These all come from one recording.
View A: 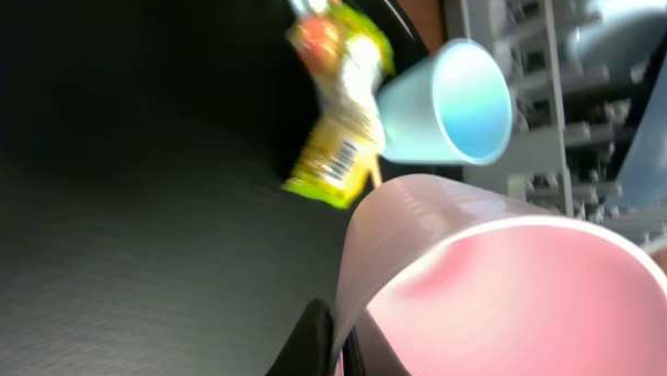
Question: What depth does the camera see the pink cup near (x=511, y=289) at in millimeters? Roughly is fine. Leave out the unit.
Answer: 133

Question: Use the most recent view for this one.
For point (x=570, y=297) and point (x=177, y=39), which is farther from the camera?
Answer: point (x=177, y=39)

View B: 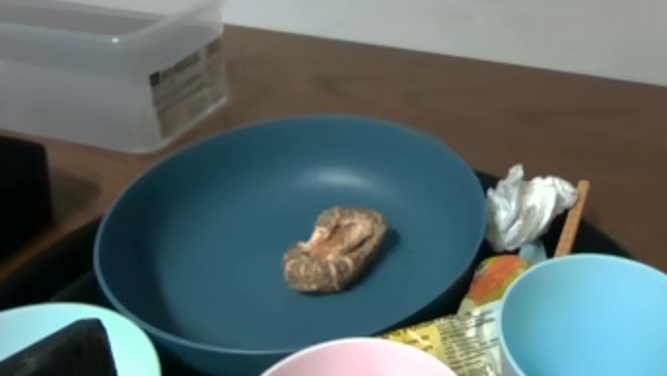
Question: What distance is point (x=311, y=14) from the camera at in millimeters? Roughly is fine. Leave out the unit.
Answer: 699

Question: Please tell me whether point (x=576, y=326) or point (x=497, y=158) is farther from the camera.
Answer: point (x=497, y=158)

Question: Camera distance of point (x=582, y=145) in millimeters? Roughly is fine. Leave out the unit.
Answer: 475

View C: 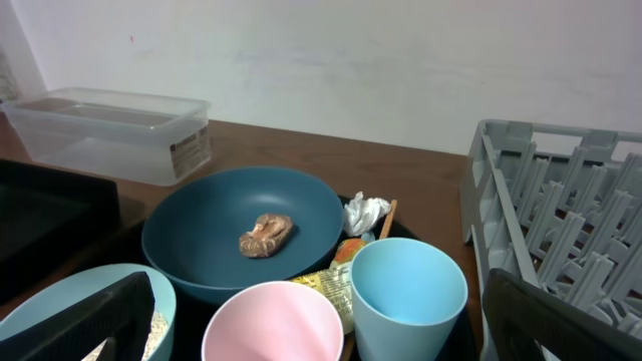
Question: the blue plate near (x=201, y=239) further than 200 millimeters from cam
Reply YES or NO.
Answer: YES.

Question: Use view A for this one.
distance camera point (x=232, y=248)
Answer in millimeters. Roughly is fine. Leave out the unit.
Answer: 224

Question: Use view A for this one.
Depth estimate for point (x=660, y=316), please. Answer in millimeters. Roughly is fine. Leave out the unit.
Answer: 88

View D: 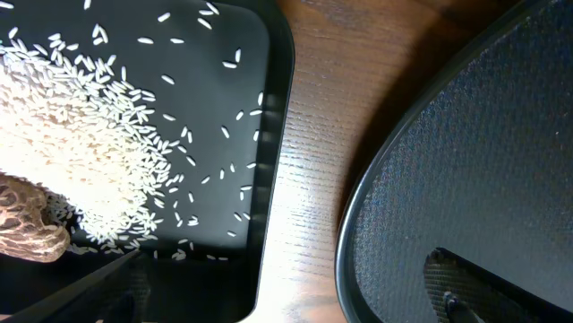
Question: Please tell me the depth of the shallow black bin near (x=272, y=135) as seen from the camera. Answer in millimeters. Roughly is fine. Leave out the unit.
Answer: 154

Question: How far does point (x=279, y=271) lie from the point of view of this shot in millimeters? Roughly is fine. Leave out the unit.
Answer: 219

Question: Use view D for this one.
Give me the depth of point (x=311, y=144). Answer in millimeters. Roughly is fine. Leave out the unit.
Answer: 169

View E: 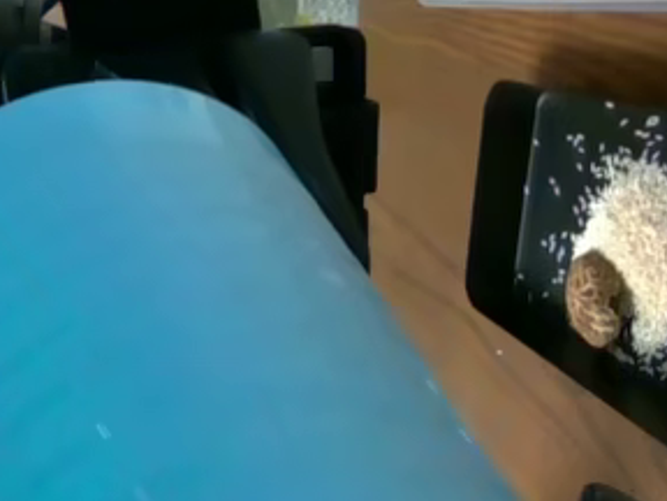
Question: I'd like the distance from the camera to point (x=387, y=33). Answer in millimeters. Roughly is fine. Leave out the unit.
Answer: 866

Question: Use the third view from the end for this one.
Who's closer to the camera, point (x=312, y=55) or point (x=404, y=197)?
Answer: point (x=404, y=197)

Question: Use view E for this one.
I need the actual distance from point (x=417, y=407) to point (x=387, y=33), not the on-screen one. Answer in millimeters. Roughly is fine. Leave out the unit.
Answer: 830

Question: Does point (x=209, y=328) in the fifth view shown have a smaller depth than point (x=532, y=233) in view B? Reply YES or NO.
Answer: YES.

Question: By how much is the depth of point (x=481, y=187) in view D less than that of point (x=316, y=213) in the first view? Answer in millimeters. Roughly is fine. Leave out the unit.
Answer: 72

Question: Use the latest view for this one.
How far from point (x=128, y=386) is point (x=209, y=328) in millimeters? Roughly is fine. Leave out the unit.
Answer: 10

